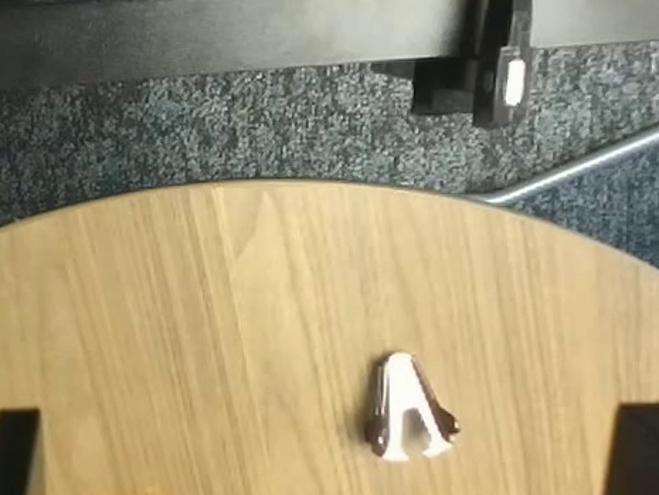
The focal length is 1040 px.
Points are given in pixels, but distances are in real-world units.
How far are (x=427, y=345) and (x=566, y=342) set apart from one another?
7.9 centimetres

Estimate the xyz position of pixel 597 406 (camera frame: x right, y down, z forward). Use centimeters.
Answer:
(15.3, 9.4, 63.6)

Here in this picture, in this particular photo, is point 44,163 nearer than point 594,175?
Yes

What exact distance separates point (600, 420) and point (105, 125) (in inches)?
32.01

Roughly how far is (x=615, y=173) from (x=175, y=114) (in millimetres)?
586

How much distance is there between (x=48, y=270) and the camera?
0.561 metres

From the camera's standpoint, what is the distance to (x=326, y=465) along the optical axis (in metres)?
0.615

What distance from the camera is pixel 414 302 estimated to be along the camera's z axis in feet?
1.980

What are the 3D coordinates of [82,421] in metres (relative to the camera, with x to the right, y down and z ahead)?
(-0.141, 0.100, 0.582)

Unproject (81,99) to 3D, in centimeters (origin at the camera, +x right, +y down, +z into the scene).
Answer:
(-30.3, -18.2, 126.3)

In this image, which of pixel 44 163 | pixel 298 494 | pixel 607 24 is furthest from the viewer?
pixel 44 163

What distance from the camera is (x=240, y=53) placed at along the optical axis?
20.83 inches

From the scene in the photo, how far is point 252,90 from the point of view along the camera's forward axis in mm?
1302

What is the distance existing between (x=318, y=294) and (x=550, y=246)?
13.1cm

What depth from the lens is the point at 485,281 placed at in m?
0.608

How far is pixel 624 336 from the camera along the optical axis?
0.629 metres

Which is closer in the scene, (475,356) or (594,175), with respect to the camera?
(475,356)

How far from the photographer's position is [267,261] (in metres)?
0.582

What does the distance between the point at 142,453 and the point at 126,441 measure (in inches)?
0.46

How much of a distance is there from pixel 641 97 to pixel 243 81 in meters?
0.499

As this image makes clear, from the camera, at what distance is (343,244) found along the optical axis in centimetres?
58.9

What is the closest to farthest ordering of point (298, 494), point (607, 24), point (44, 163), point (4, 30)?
point (4, 30), point (607, 24), point (298, 494), point (44, 163)

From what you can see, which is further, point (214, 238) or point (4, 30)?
point (214, 238)
